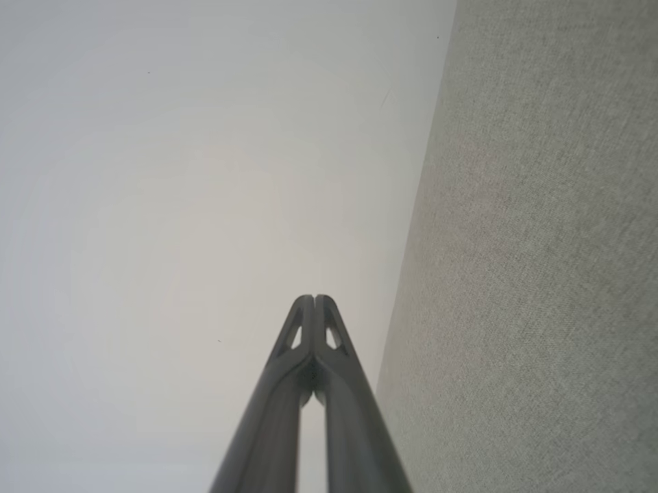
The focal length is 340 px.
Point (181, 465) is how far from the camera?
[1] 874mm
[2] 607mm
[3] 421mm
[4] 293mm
[1] 874mm
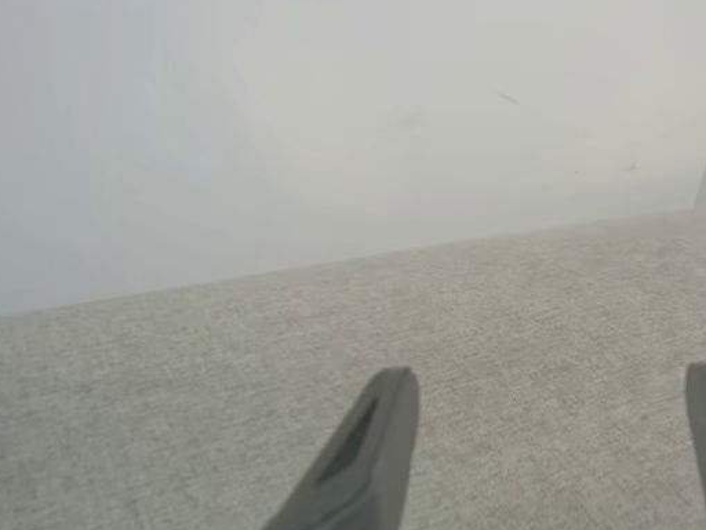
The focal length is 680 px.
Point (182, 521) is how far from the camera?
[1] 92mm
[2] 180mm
[2] 180mm
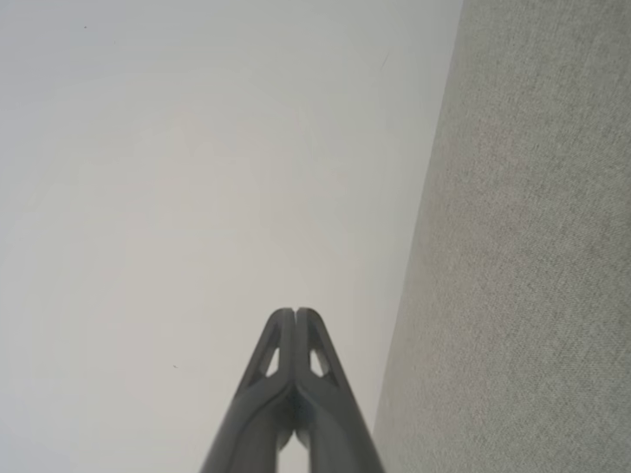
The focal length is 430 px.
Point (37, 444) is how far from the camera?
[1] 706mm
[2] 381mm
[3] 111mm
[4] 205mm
[1] 706mm
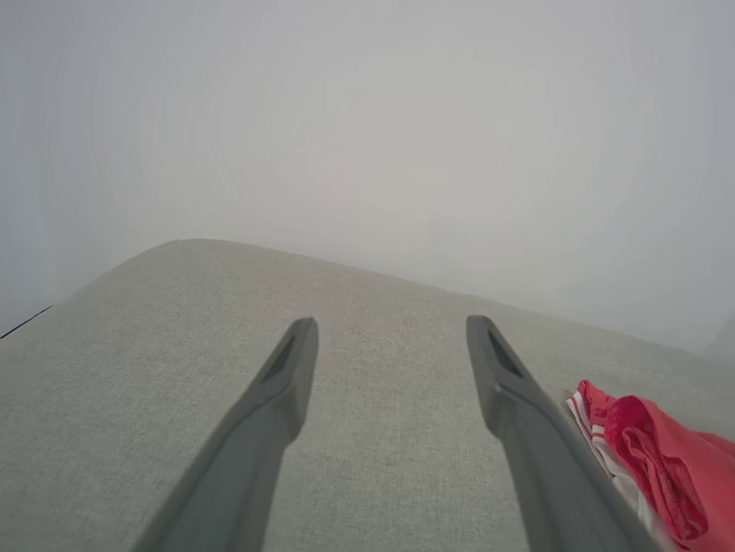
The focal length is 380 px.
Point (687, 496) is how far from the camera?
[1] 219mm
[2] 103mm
[1] 219mm
